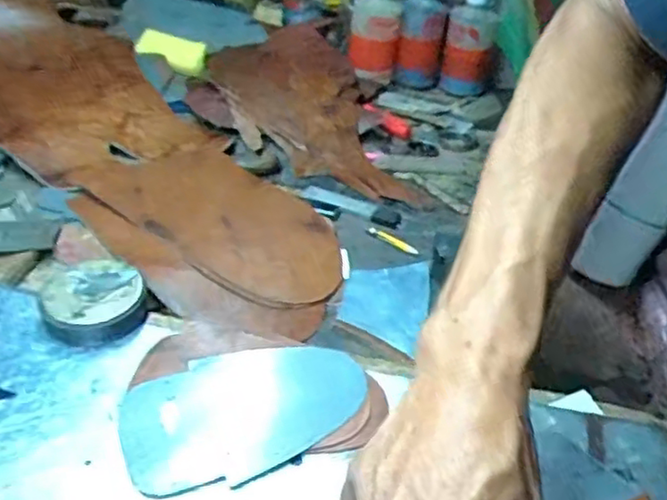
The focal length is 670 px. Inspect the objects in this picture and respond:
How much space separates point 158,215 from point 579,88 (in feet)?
1.413

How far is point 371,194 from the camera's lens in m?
0.787

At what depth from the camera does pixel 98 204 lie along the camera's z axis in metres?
0.669

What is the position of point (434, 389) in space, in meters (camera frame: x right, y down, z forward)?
(0.047, 0.065, 0.310)

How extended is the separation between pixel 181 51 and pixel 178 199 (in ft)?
1.438

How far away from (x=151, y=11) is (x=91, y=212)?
59.4 cm

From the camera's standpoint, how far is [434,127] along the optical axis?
3.153 feet

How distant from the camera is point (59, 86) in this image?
86.1cm

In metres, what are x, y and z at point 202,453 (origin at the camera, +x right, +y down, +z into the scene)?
(-0.083, 0.128, 0.422)

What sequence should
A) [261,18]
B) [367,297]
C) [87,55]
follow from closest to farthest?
[367,297]
[87,55]
[261,18]

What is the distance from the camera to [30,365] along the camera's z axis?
1.571 ft

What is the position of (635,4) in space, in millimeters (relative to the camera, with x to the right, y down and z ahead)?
(138, -112, 305)

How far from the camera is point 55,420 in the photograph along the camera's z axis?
0.441 m

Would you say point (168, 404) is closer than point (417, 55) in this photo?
Yes

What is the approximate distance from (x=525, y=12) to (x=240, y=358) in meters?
0.732

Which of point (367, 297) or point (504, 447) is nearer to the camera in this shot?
point (504, 447)

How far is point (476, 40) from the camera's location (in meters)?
1.026

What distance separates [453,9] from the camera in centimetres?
102.4

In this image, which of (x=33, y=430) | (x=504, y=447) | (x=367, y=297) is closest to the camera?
(x=504, y=447)

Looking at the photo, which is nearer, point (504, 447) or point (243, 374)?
point (504, 447)

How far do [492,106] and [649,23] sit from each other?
2.447 feet

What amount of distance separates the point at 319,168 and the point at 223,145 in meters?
0.121

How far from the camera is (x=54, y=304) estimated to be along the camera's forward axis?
1.632ft
